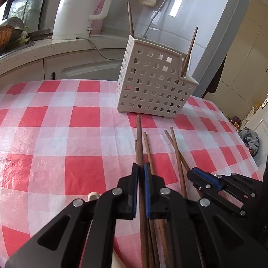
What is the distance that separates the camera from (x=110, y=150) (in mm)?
192

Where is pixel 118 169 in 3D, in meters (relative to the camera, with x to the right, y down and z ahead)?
(-0.022, 0.050, 0.175)

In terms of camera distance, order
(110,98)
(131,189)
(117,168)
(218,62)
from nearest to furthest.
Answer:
(131,189)
(117,168)
(110,98)
(218,62)

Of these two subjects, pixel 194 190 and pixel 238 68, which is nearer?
pixel 194 190

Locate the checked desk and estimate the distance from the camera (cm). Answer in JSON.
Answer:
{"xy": [45, 144], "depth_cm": 16.4}

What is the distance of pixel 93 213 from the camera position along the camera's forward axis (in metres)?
0.063

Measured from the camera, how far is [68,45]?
0.952ft

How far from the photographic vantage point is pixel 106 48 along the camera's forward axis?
0.409m

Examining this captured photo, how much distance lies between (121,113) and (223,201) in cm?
22.8

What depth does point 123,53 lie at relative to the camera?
1.634ft

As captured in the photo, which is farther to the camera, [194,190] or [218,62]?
[218,62]

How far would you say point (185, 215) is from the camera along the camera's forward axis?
0.171 ft

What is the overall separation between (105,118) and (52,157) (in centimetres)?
12.0

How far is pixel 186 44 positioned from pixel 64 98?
484mm

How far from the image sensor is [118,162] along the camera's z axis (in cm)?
18.3

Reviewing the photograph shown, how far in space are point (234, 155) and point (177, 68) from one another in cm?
28.4

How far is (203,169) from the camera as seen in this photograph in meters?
0.214

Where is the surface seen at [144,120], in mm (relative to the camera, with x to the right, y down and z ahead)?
(20, -27, 258)
